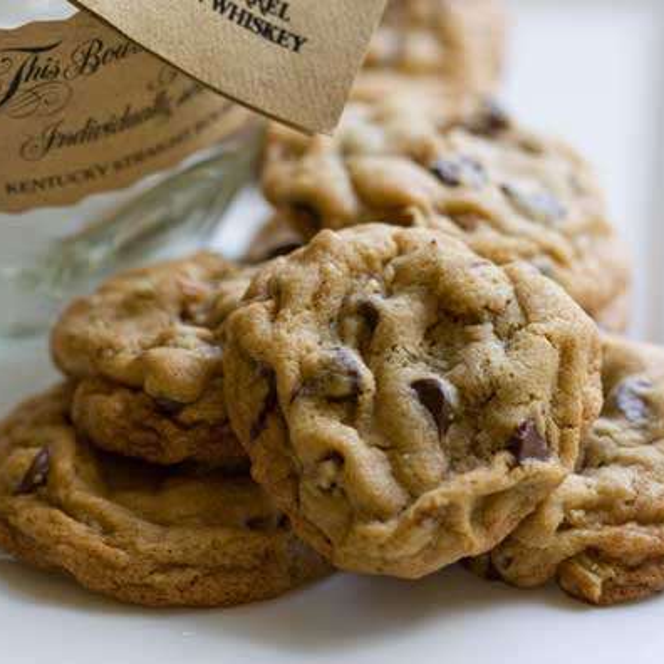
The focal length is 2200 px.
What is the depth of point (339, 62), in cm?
42.6
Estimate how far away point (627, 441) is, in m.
0.42
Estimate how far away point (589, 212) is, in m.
0.48
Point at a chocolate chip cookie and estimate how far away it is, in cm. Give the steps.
Location: (406, 393)
Edge pixels: (225, 366), (591, 420)
Size in pixels = √((591 − 225)² + (420 − 366)²) = 370 px
Actual size ≈ 6.7 cm
Distance from the camera = focal length × actual size / size in pixels = 2200 × 6.7 / 370 = 39.8 cm
